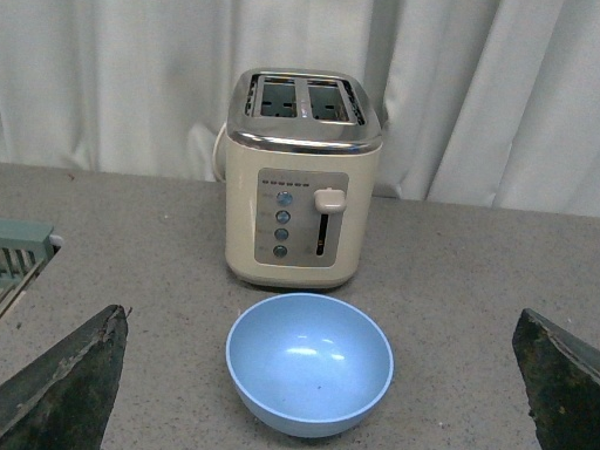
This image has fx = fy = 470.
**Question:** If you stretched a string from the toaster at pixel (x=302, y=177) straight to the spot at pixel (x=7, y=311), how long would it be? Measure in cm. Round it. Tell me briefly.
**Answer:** The toaster at pixel (x=302, y=177) and the spot at pixel (x=7, y=311) sit about 37cm from each other.

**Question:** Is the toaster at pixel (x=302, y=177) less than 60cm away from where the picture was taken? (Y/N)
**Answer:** Y.

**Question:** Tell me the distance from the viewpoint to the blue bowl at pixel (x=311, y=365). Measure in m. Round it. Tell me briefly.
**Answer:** The blue bowl at pixel (x=311, y=365) has a depth from the camera of 0.43m.

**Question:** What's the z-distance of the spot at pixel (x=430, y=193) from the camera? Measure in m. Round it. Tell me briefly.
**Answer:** The estimated depth of the spot at pixel (x=430, y=193) from the camera is 0.73m.

